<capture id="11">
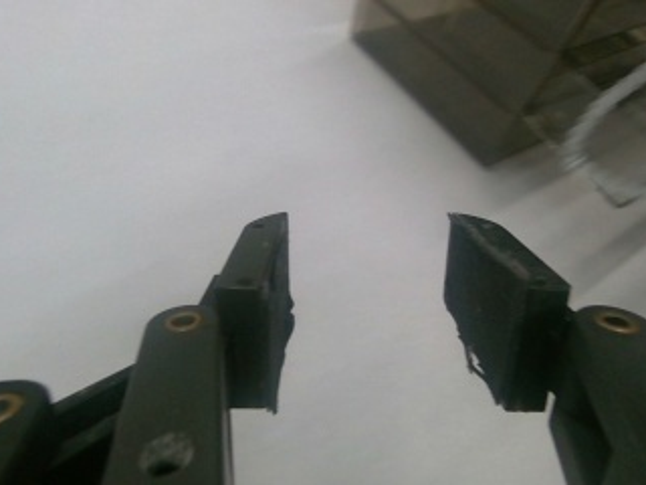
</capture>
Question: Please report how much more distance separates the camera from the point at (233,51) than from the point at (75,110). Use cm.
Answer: 5.0

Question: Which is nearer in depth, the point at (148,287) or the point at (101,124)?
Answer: point at (148,287)

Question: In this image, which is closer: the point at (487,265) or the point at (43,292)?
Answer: point at (487,265)

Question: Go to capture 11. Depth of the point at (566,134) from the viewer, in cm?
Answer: 20.4

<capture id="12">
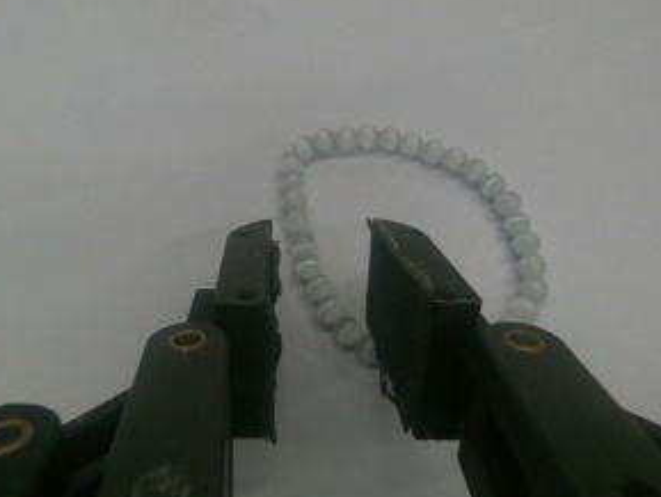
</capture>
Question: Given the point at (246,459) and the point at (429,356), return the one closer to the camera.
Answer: point at (429,356)

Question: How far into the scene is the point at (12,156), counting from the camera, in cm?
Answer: 12.6

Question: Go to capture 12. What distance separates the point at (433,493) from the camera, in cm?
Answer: 9.8

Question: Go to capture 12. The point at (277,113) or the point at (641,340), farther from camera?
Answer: point at (277,113)

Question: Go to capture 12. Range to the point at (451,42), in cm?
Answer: 16.1

